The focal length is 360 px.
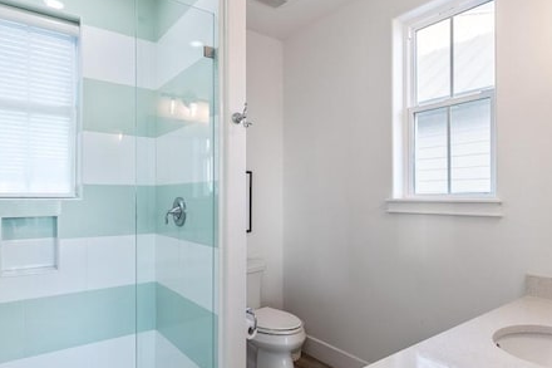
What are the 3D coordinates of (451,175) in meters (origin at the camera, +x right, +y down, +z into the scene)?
(0.99, -0.05, 2.10)

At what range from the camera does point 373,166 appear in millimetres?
2377

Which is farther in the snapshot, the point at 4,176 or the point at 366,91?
the point at 366,91

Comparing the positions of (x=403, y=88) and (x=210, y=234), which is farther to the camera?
(x=403, y=88)

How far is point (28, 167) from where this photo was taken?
203cm

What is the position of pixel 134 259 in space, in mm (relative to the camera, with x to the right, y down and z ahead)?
(-931, 496, 2314)

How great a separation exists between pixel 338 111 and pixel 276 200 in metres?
0.90

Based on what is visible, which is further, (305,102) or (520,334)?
(305,102)

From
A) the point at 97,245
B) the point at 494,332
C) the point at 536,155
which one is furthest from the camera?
the point at 97,245

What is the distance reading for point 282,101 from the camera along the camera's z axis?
3.09 meters

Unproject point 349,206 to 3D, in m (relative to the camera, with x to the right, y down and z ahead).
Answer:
(0.50, 0.16, 2.52)

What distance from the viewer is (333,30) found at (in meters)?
2.68

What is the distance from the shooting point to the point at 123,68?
2301 millimetres

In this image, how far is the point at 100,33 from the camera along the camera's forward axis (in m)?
2.24

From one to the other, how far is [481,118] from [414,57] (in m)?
0.60

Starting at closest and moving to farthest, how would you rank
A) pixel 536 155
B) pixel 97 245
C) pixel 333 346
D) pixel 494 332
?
pixel 494 332 < pixel 536 155 < pixel 97 245 < pixel 333 346

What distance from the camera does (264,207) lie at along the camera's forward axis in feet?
9.72

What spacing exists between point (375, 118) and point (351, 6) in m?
0.82

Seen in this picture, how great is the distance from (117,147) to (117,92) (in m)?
0.35

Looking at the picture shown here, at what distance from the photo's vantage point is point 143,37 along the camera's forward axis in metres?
2.12

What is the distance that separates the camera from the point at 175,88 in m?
2.01

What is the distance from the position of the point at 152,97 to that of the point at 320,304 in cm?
186

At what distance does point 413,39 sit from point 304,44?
0.89 metres
